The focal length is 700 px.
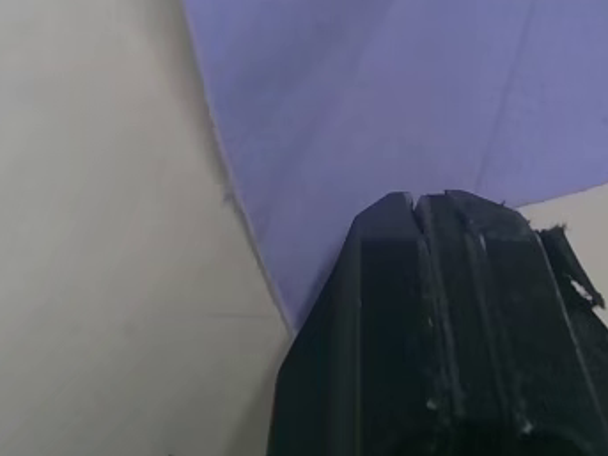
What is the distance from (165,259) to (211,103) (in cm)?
2.3

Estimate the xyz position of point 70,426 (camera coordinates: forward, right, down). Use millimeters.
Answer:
(86, -27, 23)

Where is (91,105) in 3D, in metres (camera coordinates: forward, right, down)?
(0.104, -0.031, -0.018)

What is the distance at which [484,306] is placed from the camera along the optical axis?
0.064 meters

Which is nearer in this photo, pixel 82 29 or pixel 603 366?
pixel 603 366

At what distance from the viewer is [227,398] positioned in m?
0.087

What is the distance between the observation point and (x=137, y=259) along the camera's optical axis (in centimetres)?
9.4

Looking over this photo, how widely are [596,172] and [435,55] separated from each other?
1.22 inches

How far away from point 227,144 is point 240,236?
0.044 feet

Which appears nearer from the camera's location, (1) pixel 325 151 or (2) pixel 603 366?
(2) pixel 603 366

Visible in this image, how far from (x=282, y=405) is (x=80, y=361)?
33 millimetres

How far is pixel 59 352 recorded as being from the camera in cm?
9.0

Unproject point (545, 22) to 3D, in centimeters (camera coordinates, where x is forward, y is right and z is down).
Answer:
(11.3, 4.1, -3.5)

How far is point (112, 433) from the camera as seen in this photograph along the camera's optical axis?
0.280 ft

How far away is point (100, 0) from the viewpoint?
113 millimetres

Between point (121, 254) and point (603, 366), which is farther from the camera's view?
point (121, 254)

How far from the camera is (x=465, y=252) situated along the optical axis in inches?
2.73

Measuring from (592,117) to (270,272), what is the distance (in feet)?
0.189

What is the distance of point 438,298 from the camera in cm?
6.5

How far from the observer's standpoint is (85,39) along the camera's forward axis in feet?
0.361
